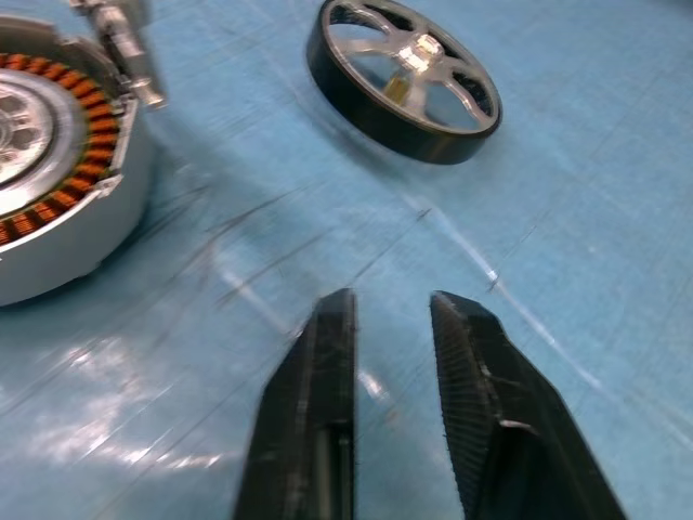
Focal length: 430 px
**Question:** what is distance of the surface at (486, 66) to the camera
Reply in plain English.
**Answer:** The surface at (486, 66) sits 21.7 cm from the camera.

**Question:** what is distance of the surface at (337, 417) to the camera
Reply in plain English.
**Answer:** The surface at (337, 417) sits 6.1 cm from the camera.

**Question:** what is distance of the surface at (663, 101) to the camera
Reply in plain English.
**Answer:** The surface at (663, 101) sits 23.2 cm from the camera.

**Question:** what is distance of the surface at (57, 207) to the camera
Reply in plain English.
**Answer:** The surface at (57, 207) sits 11.6 cm from the camera.

**Question:** what is distance of the surface at (262, 278) to the camera
Reply in plain English.
**Answer:** The surface at (262, 278) sits 14.3 cm from the camera.

**Question:** what is distance of the surface at (233, 398) to the camera
Reply in plain English.
**Answer:** The surface at (233, 398) sits 12.4 cm from the camera.

**Question:** Depth estimate for the surface at (321, 323), please. Reply in plain English.
**Answer:** Looking through the camera, the surface at (321, 323) is about 7.9 cm away.

**Question:** Give the 3D distance separating the surface at (57, 207) and the surface at (262, 278). Reply in plain English.
**Answer:** The straight-line distance between the surface at (57, 207) and the surface at (262, 278) is 6.1 cm.

